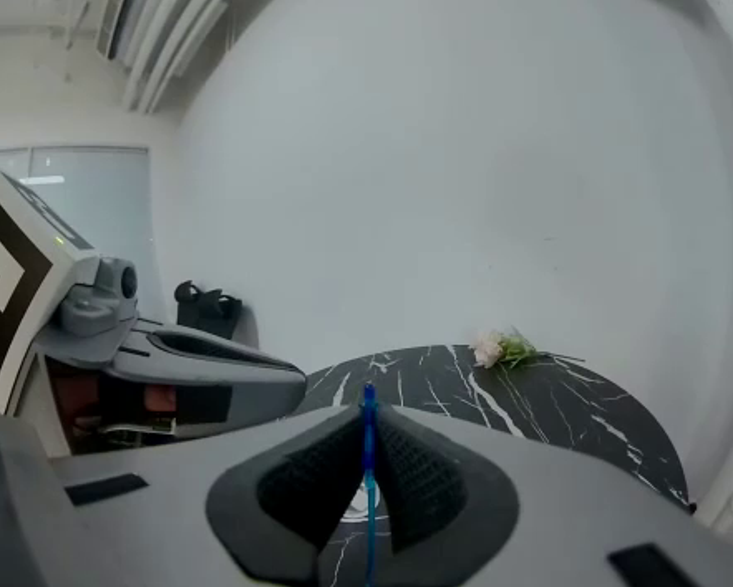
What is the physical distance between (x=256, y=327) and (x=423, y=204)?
1.247 m

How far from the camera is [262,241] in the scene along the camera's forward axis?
128.5 centimetres

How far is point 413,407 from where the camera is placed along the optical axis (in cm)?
49.0

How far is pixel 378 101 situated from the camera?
0.755 metres

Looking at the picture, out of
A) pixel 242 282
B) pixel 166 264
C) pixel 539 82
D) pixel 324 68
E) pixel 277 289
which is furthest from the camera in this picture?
pixel 166 264

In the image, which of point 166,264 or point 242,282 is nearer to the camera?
point 242,282

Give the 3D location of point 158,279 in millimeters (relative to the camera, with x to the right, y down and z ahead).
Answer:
(-2047, -120, 2066)

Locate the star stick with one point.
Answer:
[368, 446]

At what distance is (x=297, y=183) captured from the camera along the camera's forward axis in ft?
3.461

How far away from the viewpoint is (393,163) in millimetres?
774

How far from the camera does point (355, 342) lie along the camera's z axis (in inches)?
40.00

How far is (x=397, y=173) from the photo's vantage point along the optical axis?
0.775 meters

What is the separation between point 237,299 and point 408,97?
146.9cm

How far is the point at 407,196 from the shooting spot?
0.772 meters

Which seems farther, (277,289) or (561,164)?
(277,289)

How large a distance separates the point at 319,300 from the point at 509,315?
76.0 cm

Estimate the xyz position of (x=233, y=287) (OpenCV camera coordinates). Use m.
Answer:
(-0.892, -0.033, 1.570)

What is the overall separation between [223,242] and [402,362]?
147.5 centimetres
